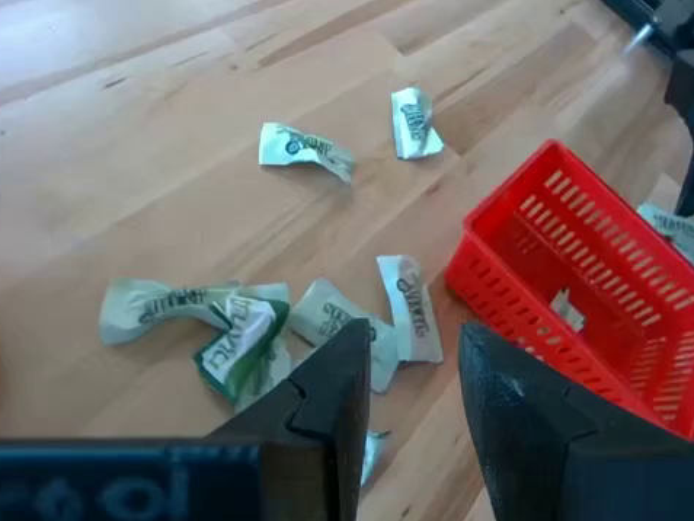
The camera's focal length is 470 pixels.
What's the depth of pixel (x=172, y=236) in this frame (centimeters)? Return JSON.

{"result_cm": 24.7}

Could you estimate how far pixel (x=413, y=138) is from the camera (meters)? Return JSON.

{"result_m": 0.329}

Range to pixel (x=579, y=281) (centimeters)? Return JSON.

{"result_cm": 31.1}

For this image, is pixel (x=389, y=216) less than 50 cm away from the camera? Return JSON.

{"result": true}

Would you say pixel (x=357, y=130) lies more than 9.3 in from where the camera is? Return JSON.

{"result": true}

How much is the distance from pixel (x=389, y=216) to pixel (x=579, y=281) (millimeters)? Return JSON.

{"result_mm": 140}

